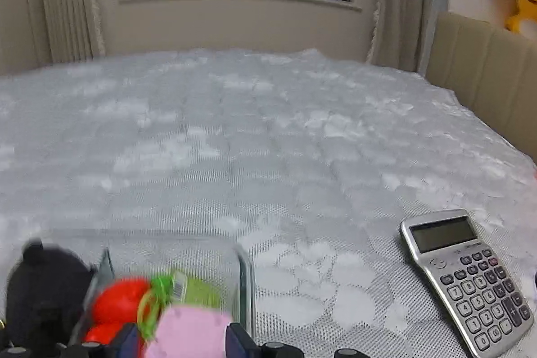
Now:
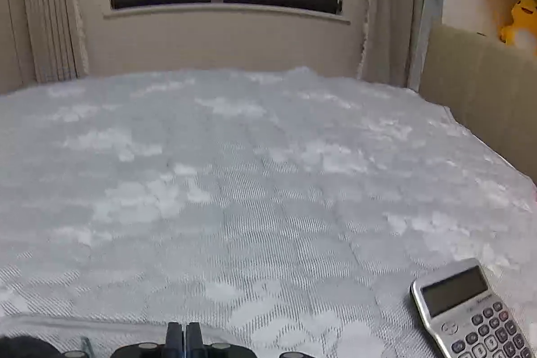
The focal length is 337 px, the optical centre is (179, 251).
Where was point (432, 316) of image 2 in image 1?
[421, 252]
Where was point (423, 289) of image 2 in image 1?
[412, 228]
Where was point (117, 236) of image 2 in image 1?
[135, 182]
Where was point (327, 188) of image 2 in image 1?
[327, 149]
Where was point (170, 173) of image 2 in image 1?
[183, 134]
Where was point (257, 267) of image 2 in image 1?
[260, 206]
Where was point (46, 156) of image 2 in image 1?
[68, 123]
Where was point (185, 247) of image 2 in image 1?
[196, 190]
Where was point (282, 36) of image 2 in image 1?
[293, 22]
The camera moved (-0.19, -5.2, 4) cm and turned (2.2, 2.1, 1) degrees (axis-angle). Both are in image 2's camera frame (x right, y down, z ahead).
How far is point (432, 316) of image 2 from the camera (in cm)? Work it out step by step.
Same point in image 1: (421, 252)
Lens distortion: too large to triangulate
Estimated depth ~ 23.9 cm
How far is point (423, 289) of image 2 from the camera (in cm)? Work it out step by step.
Same point in image 1: (412, 228)
Lens distortion: too large to triangulate
Estimated depth ~ 25.4 cm
